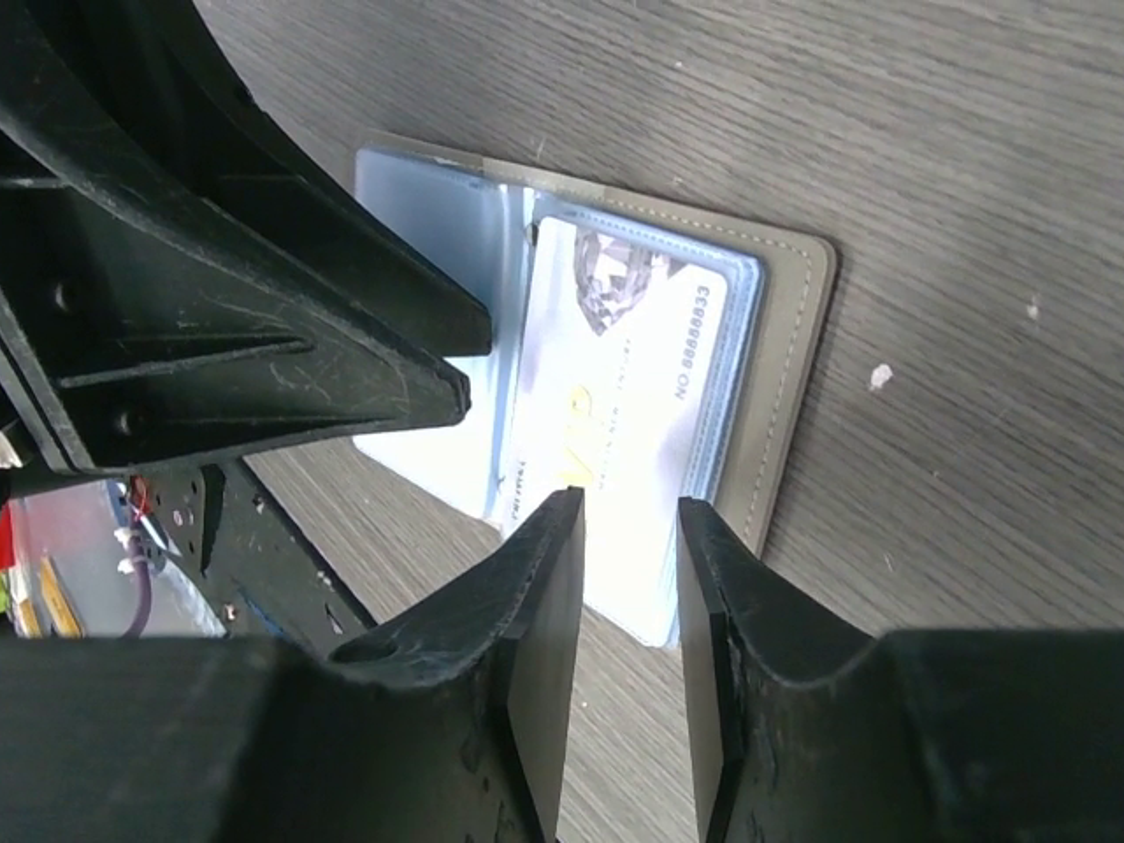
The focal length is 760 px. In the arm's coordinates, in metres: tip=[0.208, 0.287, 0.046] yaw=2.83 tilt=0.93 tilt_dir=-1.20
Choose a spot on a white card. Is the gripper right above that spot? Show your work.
White card: pixel (626, 306)
Spot straight below the gripper: (692, 485)
Gap right in the picture ≈ -0.018 m
Gap up in the picture ≈ 0.038 m
Picture right, in the arm's axes = (cos(yaw), sin(yaw)) = (cos(2.83), sin(2.83)) = (-0.952, 0.307)
Picture up, in the arm's axes = (-sin(yaw), cos(yaw)) = (-0.307, -0.952)
Move = gap right × picture right + gap up × picture up = -0.018 × (-0.952, 0.307) + 0.038 × (-0.307, -0.952) = (0.005, -0.042) m
Goal = tip + move = (0.208, 0.287) + (0.005, -0.042) = (0.213, 0.245) m
Distance to move = √(0.005² + (-0.042)²) = 0.042 m
Lined up (within 0.02 m)? 0.042 ≥ 0.02, so no
